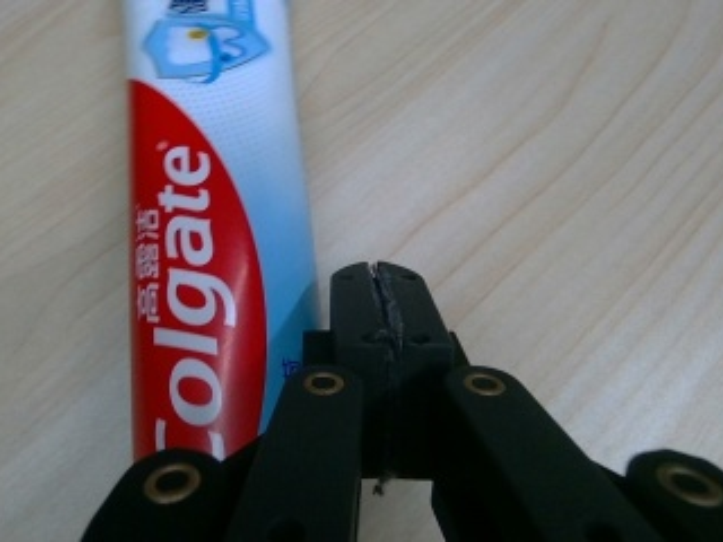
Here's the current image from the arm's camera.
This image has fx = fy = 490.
- depth at point (602, 285) (centimeters): 13.8
- point (617, 44) depth estimate (centimeters): 17.1
- measured distance point (3, 265) to point (602, 285) (centimeters): 16.0
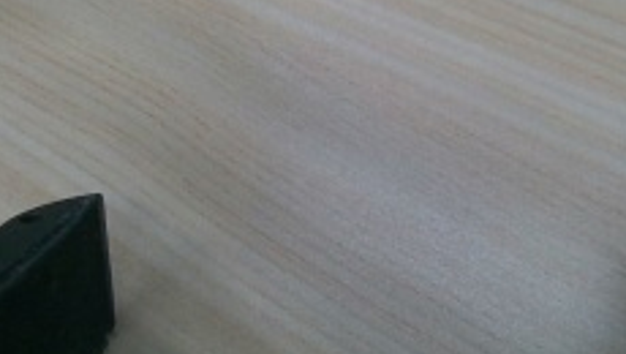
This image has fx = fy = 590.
- depth at point (28, 341) (centimeters): 6.5
- point (14, 175) depth estimate (centimeters): 11.5
- measured distance point (28, 341) to point (14, 175) (centimeters): 5.9
